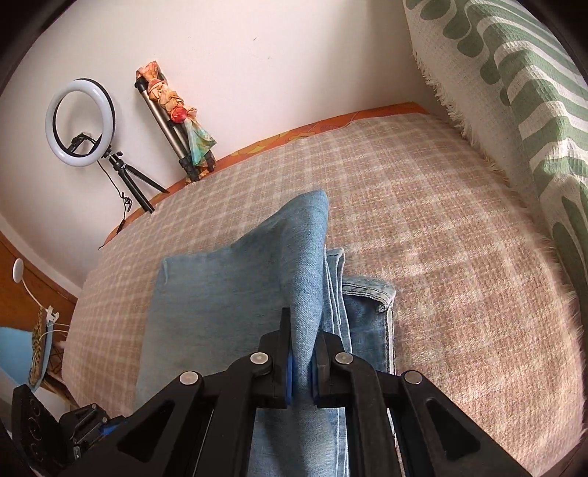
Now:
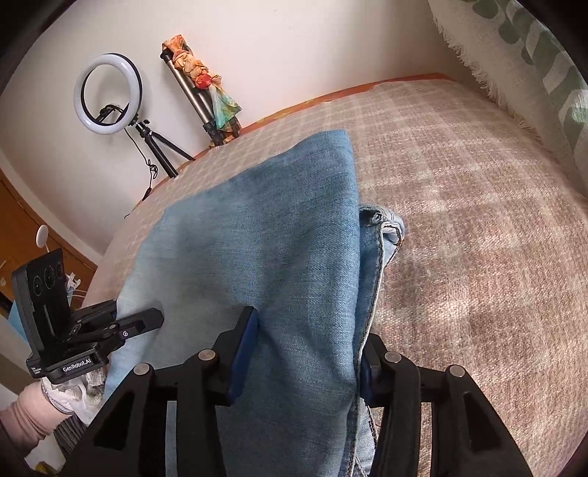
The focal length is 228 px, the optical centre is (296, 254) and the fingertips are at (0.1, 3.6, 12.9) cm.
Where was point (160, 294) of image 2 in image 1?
[171, 350]
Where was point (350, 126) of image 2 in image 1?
[332, 175]
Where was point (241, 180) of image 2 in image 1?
[240, 247]
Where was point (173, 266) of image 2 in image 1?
[179, 324]
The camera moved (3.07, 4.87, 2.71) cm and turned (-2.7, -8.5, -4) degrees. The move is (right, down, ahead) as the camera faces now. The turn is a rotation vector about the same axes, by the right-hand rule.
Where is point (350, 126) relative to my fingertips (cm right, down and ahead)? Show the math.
Same point in image 1: (332, 175)
Lens distortion: too large to triangulate
Estimated depth: about 26.0 cm
Right of the camera: about 7.0 cm
Down from the camera: about -16.9 cm
From the fingertips = (right, down, depth) - fingertips = (7.0, -16.9, 26.0) - (0.1, 3.6, 12.9) = (6.9, -20.5, 13.1) cm
Would the fingertips close on that exact spot? no
